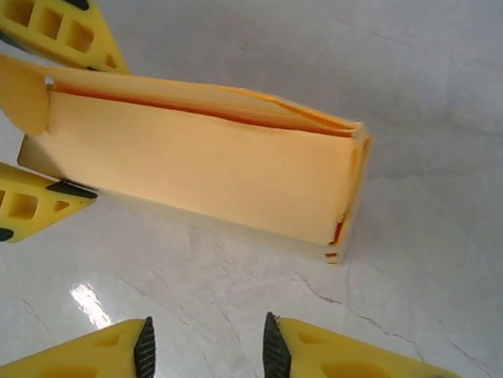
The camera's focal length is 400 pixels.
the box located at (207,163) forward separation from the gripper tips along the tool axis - 2.6 in
